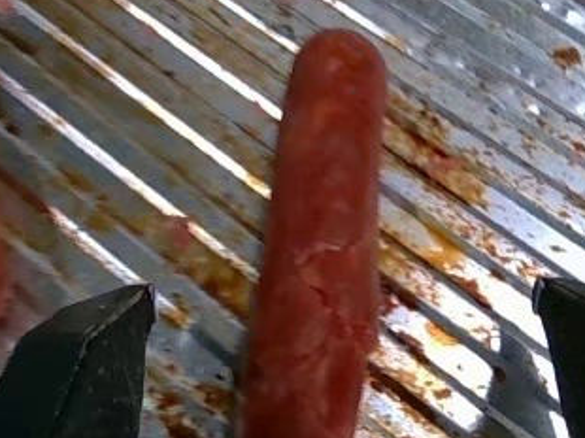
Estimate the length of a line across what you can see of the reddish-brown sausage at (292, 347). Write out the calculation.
True span ~ 1.7 cm
Edge pixels: (250, 341), (367, 359)
Apparent span = sqrt((367 - 250)**2 + (359 - 341)**2) = 118 px
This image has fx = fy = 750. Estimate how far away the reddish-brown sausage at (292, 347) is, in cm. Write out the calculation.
Depth = focal length * true span / apparent span = 750 * 1.7 / 118 = 10.8 cm
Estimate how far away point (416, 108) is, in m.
0.131
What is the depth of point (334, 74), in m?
0.120
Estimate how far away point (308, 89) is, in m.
0.120
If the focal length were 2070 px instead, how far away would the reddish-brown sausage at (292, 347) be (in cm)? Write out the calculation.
Depth = focal length * true span / apparent span = 2070 * 1.7 / 118 = 29.8 cm
